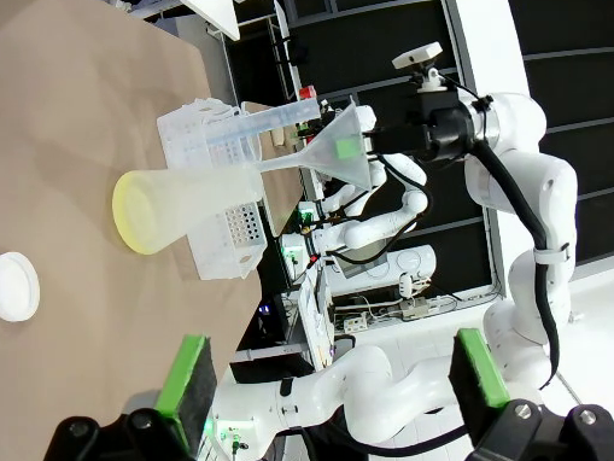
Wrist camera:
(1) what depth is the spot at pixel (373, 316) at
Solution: Approx. 5.19m
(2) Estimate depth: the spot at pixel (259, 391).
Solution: Approx. 0.89m
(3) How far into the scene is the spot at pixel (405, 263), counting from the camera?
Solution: Approx. 3.57m
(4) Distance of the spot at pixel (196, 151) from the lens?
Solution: Approx. 0.63m
